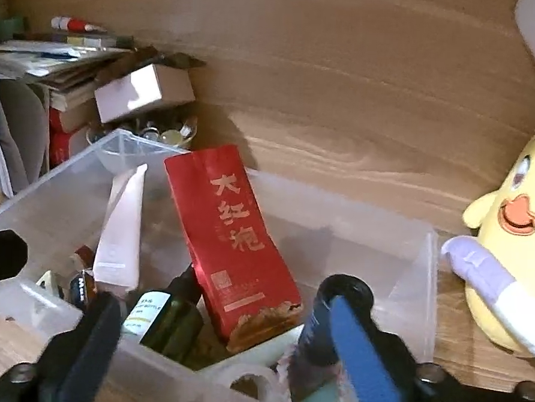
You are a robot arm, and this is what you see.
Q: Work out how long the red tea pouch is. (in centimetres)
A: Roughly 11.7 centimetres at its longest.
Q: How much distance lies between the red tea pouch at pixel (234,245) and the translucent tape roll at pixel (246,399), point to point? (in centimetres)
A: About 12.0 centimetres.
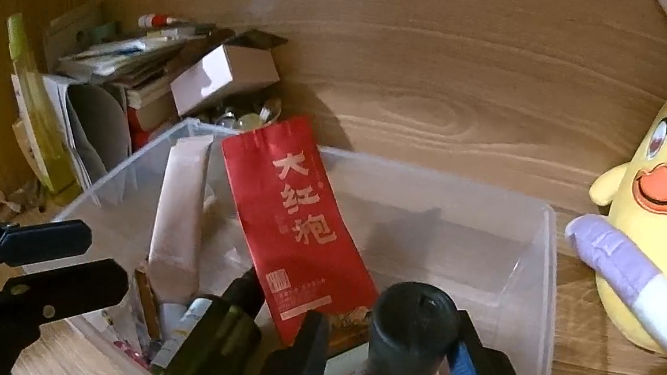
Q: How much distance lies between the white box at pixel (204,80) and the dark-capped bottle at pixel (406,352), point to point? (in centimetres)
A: About 27.1 centimetres.
